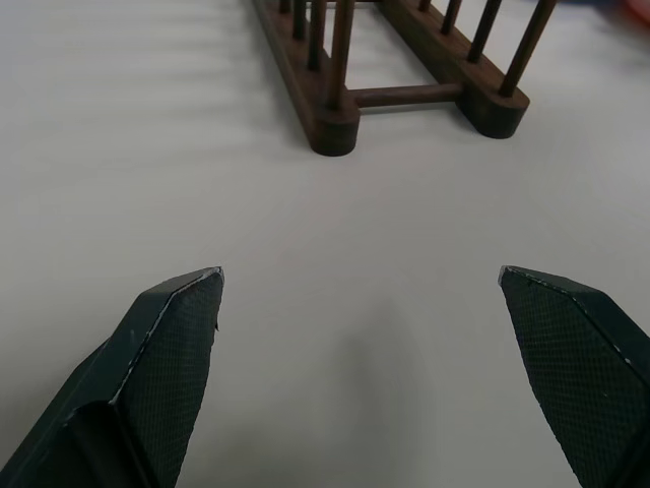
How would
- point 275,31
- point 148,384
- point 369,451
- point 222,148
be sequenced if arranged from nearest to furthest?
1. point 148,384
2. point 369,451
3. point 222,148
4. point 275,31

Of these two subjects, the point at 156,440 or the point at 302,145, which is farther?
the point at 302,145

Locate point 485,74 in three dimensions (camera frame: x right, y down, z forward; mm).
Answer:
(93, -98, 229)

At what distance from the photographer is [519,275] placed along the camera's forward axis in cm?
9.5

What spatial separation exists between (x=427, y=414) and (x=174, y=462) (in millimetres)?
75

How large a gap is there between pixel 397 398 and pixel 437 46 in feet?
0.74

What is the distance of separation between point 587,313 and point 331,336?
0.253 ft

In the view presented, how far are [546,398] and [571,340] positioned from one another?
1.6 cm

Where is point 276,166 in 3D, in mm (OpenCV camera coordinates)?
(-22, -37, 187)

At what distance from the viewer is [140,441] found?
6.1 cm

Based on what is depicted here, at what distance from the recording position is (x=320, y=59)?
0.21m

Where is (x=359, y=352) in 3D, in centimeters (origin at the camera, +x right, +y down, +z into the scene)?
(1.1, 3.5, 12.8)

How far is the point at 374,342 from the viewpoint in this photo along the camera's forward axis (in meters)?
0.13

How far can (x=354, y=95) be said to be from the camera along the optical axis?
0.21 meters

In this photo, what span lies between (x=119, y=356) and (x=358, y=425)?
0.07 meters

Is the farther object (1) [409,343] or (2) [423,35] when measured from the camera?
(2) [423,35]

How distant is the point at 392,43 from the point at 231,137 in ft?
0.55

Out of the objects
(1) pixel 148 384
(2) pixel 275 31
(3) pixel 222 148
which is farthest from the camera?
(2) pixel 275 31

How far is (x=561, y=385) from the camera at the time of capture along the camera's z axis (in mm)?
78

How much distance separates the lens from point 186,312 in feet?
0.26

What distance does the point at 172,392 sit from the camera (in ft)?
0.23

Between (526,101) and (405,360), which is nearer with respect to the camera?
(405,360)

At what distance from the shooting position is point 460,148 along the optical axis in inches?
8.42
